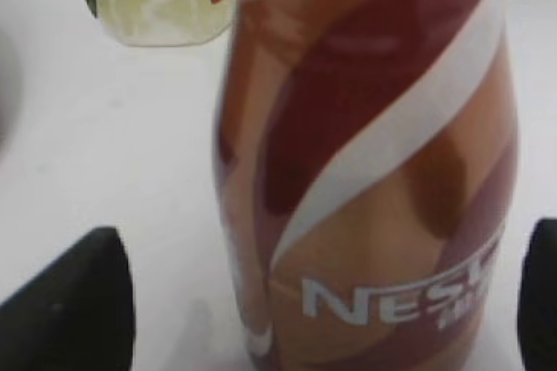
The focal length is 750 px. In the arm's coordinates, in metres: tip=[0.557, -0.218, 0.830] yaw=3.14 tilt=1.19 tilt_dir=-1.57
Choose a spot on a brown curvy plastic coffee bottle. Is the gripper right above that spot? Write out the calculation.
Brown curvy plastic coffee bottle: pixel (367, 110)
Going straight down, the gripper lands at: (331, 286)
Gap right in the image ~ 0.005 m
Gap up in the image ~ 0.008 m
Image right, in the arm's axes = (cos(yaw), sin(yaw)) = (cos(3.14), sin(3.14)) = (-1.000, 0.002)
Image up, in the arm's axes = (-sin(yaw), cos(yaw)) = (-0.002, -1.000)
Move = gap right * image right + gap up * image up = 0.005 * (-1.000, 0.002) + 0.008 * (-0.002, -1.000) = (-0.005, -0.008) m
Goal = tip + move = (0.557, -0.218) + (-0.005, -0.008) = (0.552, -0.226) m
Length of the move = sqrt((-0.005)**2 + (-0.008)**2) = 0.009 m
Lined up (within 0.02 m)? 0.009 < 0.02, so yes
